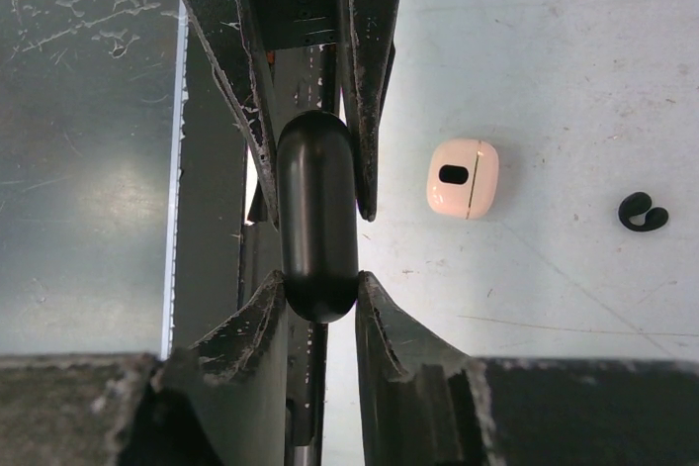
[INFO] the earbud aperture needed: 1 inch.
